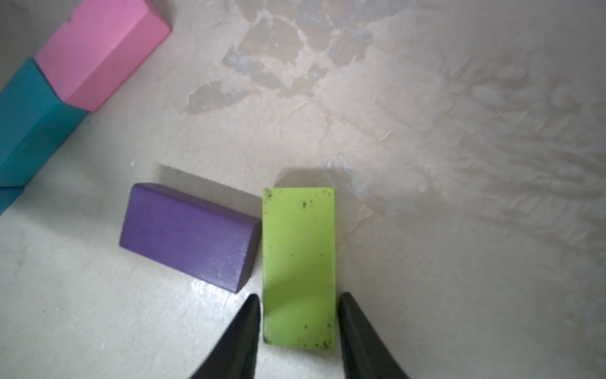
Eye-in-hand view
A gripper closing on the lime green block at column 300, row 277 needs an opening of about 3 cm.
